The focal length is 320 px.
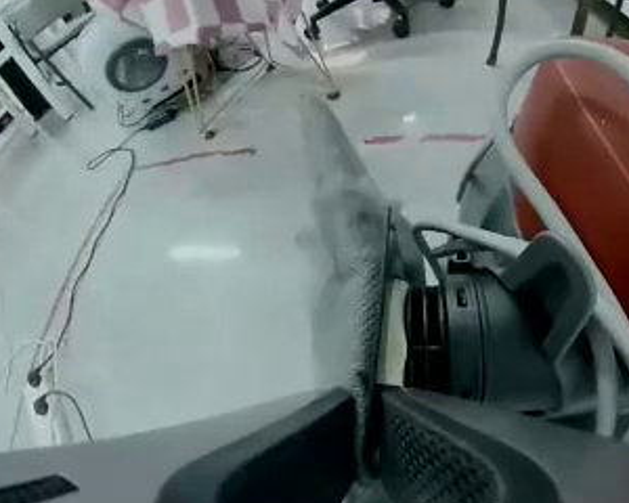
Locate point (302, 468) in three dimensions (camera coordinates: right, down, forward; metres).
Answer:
(-0.005, 0.063, 0.084)

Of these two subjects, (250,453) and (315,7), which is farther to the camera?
(315,7)

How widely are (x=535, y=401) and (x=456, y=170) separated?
616 mm

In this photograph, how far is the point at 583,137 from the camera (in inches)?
3.22

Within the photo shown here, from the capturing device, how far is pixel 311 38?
3.833 ft

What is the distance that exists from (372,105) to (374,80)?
0.139 metres

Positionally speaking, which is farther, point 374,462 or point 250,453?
point 374,462

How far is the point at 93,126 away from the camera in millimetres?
1399

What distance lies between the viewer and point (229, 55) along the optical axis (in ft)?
3.885

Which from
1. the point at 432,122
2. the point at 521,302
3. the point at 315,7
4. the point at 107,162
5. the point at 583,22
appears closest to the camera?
the point at 521,302

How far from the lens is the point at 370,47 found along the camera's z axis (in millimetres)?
1010

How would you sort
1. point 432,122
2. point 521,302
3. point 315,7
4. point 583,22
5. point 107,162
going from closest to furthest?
point 521,302
point 583,22
point 432,122
point 107,162
point 315,7

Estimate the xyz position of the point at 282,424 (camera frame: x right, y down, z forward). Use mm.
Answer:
(-10, 49, 87)

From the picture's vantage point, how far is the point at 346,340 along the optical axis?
0.365 ft

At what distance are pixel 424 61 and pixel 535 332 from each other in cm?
104.2

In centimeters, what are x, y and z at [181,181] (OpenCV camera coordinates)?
(-38.3, -19.4, 88.6)

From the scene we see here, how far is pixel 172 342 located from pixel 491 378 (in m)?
0.643

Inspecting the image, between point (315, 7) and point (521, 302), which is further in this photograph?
point (315, 7)

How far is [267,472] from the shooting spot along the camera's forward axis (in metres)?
0.073

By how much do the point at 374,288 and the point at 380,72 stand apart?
3.256ft

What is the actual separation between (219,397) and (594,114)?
1.995 feet

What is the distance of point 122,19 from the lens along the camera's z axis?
0.595 m

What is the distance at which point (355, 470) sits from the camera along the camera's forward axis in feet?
0.351
